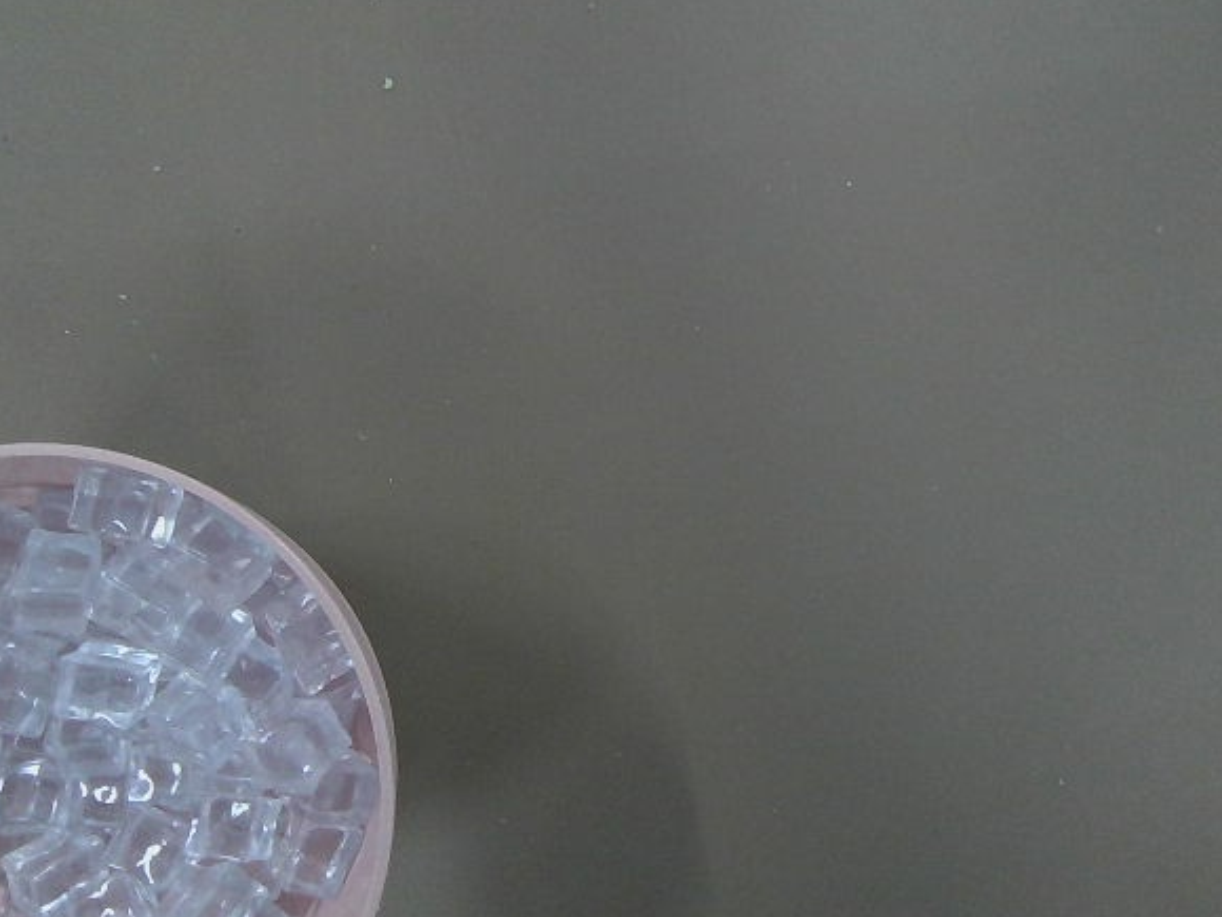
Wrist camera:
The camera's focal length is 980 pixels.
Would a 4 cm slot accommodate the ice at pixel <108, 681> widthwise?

Yes

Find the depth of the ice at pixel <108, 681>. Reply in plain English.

I'd say 30.3 cm.

